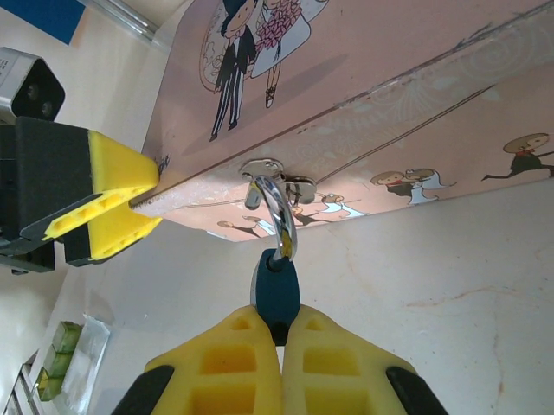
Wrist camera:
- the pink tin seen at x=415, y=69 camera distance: 0.09 meters
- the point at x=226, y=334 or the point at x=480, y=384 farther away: The point at x=480, y=384
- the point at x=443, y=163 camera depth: 0.13 meters
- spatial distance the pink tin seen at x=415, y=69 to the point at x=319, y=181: 0.07 meters
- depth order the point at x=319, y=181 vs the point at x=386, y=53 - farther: The point at x=319, y=181
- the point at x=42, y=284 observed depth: 0.63 meters
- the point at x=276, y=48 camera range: 0.14 meters
